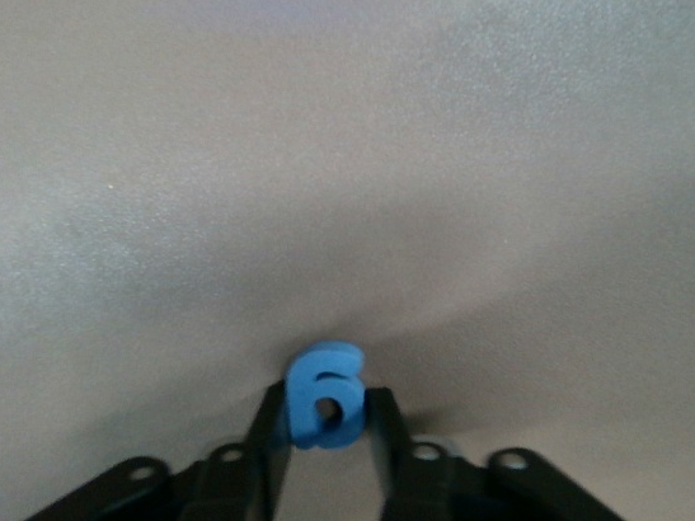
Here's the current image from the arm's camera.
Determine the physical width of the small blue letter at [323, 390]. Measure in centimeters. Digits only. 2.4
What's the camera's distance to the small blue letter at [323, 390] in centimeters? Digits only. 14.7
